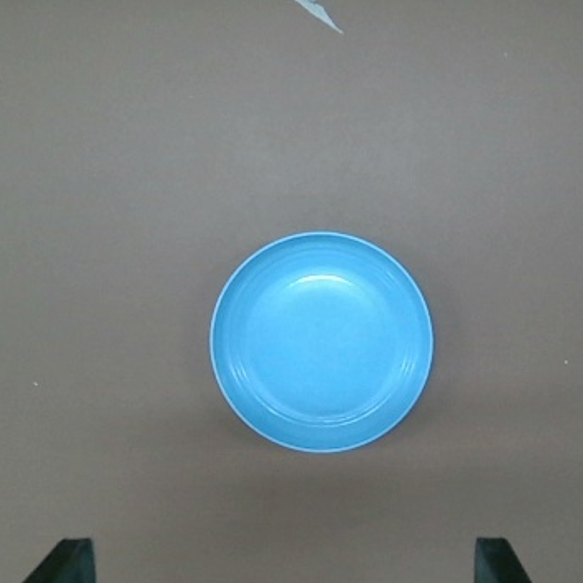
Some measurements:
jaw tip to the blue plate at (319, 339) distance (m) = 0.43
